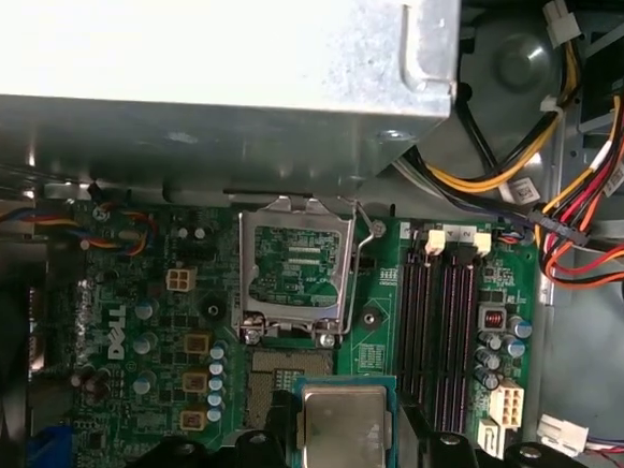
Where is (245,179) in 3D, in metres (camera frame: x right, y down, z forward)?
(-0.025, -0.020, 0.161)

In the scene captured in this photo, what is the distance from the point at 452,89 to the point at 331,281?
147mm

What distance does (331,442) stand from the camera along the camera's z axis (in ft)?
0.49

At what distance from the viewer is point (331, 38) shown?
62mm

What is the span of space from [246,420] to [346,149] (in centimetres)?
15.9

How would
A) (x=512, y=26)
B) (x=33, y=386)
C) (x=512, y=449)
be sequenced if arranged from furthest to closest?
(x=512, y=26) → (x=33, y=386) → (x=512, y=449)

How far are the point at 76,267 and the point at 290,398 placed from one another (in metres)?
0.12

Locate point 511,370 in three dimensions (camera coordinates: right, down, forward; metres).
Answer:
(0.098, 0.067, 0.205)

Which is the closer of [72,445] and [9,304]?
[9,304]

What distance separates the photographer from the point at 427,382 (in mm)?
200

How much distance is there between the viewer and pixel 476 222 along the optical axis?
20.8 centimetres

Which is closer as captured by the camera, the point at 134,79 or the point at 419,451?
the point at 134,79

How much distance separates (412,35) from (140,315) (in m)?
0.18

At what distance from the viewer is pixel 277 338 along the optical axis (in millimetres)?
203

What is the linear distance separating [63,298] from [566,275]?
246 mm

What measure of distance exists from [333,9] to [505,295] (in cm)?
18.2

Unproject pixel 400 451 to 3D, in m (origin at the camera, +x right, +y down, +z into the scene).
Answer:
(0.029, 0.071, 0.137)

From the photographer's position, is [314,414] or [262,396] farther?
[262,396]

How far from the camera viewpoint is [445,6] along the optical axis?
62 millimetres

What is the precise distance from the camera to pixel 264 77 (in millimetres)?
62

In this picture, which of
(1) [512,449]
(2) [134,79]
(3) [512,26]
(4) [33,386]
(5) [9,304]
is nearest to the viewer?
(2) [134,79]

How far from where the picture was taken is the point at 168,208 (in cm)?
20.2

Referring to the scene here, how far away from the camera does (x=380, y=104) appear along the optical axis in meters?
0.06
